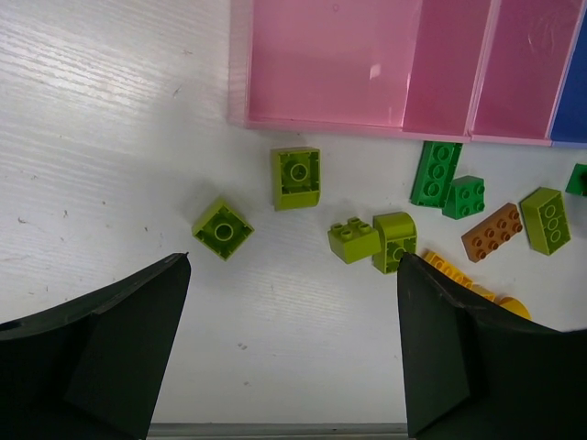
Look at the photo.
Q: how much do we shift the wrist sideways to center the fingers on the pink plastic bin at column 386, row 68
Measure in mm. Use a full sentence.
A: Relative to the jaws, the side-to-side position of the pink plastic bin at column 386, row 68 is 77 mm to the right.
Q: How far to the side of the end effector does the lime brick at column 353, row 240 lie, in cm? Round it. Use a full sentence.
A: To be in line with the lime brick at column 353, row 240, the fingertips should slide 5 cm to the right.
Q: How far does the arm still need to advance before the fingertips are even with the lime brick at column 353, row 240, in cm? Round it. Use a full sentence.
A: The forward offset of the lime brick at column 353, row 240 from the gripper's fingertips along the approach axis is 9 cm.
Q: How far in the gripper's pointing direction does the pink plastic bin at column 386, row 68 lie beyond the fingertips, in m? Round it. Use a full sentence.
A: Along where the gripper points, the separation between its tips and the pink plastic bin at column 386, row 68 is 0.19 m.
